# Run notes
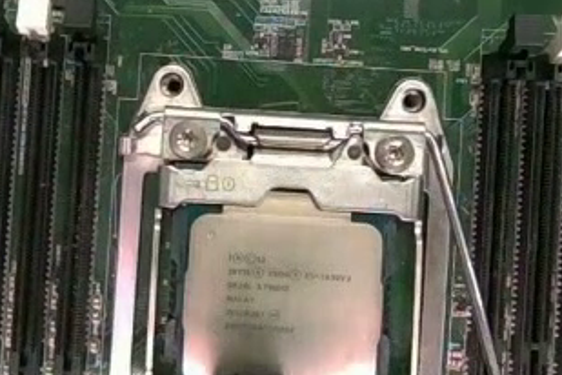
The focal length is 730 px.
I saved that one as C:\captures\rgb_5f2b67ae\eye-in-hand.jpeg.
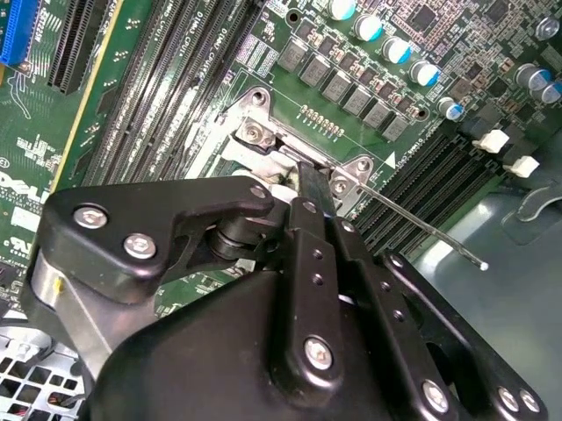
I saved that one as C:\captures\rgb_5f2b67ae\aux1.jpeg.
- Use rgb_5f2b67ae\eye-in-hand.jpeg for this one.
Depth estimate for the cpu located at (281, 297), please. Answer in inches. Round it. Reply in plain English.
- Seen from the camera, the cpu located at (281, 297) lies at a depth of 6 in.
